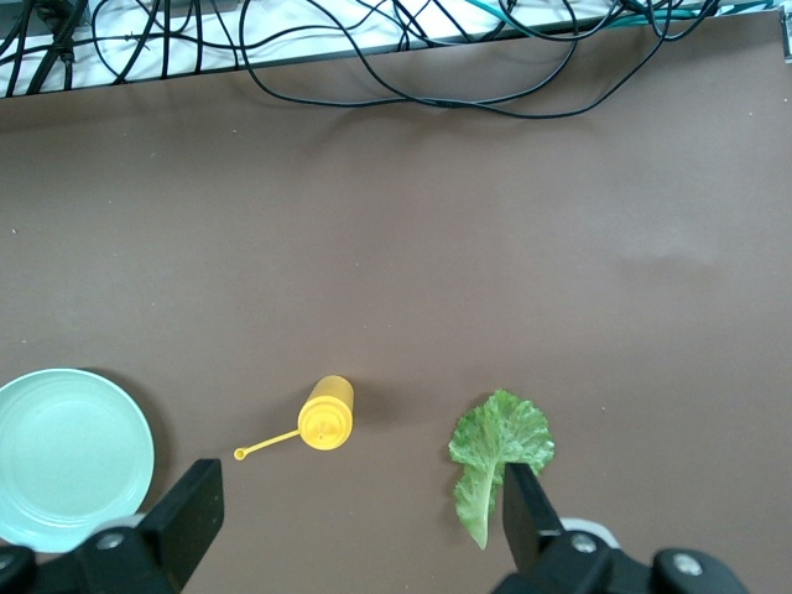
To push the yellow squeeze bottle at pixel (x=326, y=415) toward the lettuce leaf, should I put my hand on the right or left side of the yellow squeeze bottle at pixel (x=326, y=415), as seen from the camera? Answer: left
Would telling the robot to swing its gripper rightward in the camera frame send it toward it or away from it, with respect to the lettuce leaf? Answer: toward it
